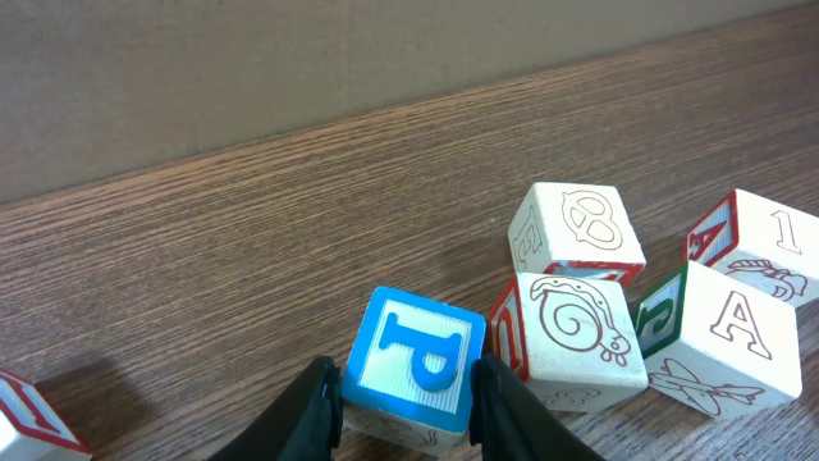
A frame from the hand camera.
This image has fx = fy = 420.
(1) Give the along-axis distance from the fingertip plane to the cream cube at column 714, row 327. I need it in cm. Spell it out.
Solution: two centimetres
(2) Report the horizontal and vertical correction that brings the gripper in line with the red-lettered cube at column 751, row 238. I need it in cm. Spell it out.
Solution: eleven centimetres to the right, one centimetre up
(3) Q: lateral offset of the cream cube at column 714, row 327 from the end effector's fingertips. I need it in cm. Spell it out.
Solution: eight centimetres to the right
(4) If we only count the gripper's forward direction, how far is the red-lettered cube at column 751, row 238 from the fingertips, in cm? Spell it out.
Solution: five centimetres
